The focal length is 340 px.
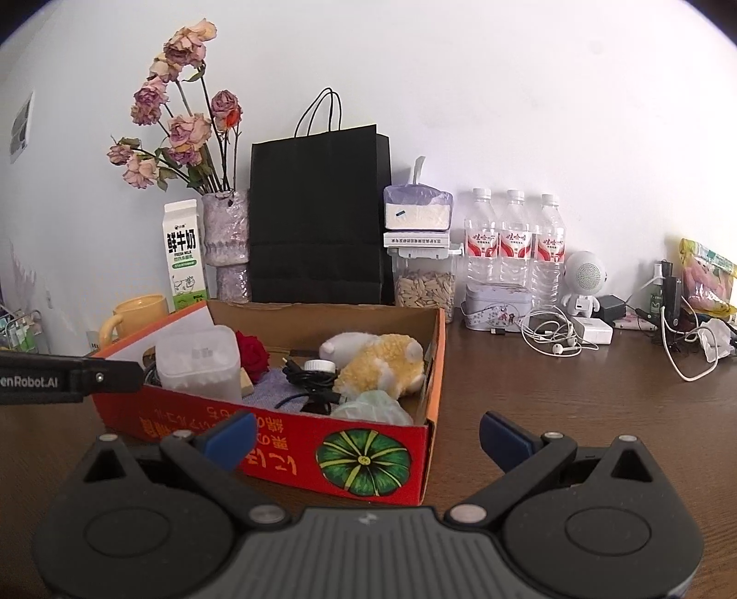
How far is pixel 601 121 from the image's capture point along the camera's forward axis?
0.45m

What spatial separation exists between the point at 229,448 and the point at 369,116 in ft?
2.13

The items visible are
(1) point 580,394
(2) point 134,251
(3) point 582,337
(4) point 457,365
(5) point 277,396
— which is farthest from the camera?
(2) point 134,251

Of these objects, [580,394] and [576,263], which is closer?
[580,394]

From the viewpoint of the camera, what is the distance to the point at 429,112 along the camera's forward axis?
0.54 metres

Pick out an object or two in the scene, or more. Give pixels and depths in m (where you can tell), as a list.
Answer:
- black cable (313,373)
- seed jar (424,286): 0.533 m
- translucent plastic container (198,364): 0.217 m
- orange-red cardboard box (276,443): 0.204 m
- yellow-white plush toy (382,364): 0.292 m

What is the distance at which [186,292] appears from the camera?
1.987ft

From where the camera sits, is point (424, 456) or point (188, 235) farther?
point (188, 235)

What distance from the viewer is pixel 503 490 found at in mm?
62

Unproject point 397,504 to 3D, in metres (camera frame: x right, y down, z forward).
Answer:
(0.018, 0.113, 0.205)

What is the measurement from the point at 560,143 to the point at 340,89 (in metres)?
0.44

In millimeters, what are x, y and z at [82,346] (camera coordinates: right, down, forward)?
(-1245, 63, 1096)

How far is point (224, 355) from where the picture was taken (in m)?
0.23

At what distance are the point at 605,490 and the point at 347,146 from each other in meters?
0.56

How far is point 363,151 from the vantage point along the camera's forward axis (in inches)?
19.23

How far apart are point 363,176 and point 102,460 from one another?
52.4 cm

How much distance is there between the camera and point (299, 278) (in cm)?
59.5

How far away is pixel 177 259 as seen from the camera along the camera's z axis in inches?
22.76
